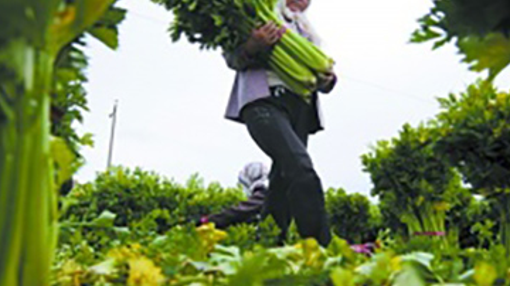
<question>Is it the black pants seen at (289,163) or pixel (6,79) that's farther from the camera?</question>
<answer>The black pants seen at (289,163)</answer>
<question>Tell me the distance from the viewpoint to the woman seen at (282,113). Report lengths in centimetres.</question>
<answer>330cm</answer>
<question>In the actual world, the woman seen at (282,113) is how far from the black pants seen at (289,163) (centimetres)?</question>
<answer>30cm</answer>
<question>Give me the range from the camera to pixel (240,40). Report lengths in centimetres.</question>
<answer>326cm</answer>
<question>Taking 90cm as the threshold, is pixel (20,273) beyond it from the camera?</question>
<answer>Yes</answer>
